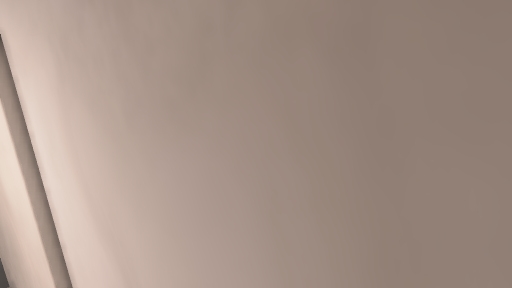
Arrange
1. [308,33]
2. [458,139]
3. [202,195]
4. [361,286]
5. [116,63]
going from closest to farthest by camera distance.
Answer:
[458,139] → [308,33] → [361,286] → [202,195] → [116,63]

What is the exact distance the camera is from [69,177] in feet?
3.08

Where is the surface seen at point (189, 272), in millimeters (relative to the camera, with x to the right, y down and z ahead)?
(-92, 178, 595)

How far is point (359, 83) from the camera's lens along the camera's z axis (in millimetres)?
297

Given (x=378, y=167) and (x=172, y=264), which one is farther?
(x=172, y=264)

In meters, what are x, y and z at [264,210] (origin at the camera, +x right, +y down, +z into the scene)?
(0.008, 0.065, 0.422)

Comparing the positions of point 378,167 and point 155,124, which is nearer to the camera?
point 378,167

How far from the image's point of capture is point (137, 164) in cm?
63.2

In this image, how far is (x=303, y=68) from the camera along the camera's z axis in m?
0.33

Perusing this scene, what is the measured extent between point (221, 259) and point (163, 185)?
13.6 centimetres

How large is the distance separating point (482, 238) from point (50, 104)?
86.4cm

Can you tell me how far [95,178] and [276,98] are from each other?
1.800ft

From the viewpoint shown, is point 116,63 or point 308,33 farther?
point 116,63

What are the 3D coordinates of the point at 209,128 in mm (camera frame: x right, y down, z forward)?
(-50, -17, 458)

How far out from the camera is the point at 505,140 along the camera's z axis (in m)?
0.23

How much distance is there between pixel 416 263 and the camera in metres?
0.30

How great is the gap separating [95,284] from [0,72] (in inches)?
22.69

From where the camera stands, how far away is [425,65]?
25.8 centimetres

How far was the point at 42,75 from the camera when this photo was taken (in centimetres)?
88.4

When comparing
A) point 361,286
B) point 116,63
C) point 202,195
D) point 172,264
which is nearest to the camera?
point 361,286

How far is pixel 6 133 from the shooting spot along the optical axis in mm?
1120

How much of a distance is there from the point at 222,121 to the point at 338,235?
0.537 feet

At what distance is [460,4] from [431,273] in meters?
0.18
